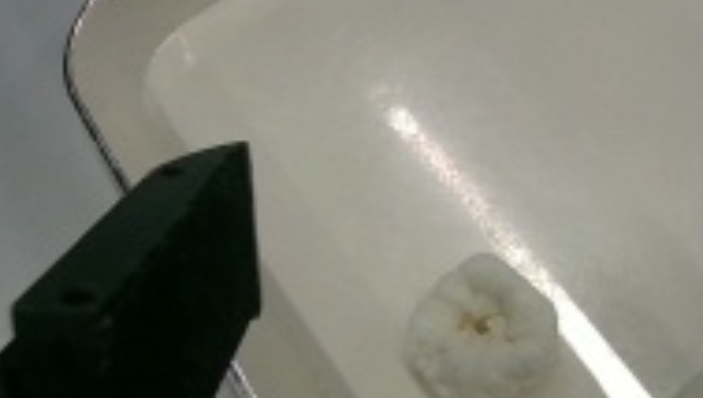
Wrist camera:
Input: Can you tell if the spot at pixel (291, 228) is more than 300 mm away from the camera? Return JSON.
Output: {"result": false}
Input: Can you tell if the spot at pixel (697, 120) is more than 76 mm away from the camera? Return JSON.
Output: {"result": true}
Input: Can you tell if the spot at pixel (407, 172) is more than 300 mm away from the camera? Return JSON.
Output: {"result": false}
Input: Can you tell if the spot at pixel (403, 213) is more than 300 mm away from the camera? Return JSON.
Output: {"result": false}
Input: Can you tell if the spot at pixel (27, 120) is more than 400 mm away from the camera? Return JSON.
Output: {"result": false}
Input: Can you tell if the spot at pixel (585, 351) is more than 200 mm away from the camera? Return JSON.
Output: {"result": false}
